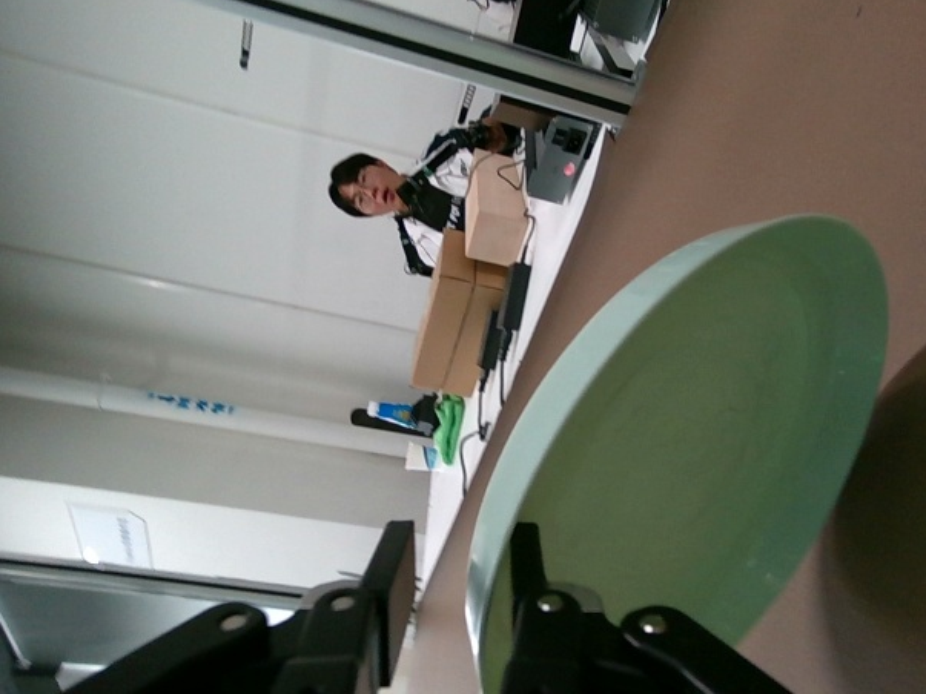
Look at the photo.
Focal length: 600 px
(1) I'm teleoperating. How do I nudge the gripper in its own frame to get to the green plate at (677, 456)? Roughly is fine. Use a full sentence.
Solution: From the current fingertip position, the green plate is reached by moving 3 inches to the right, 1 inch up and 1 inch forward.
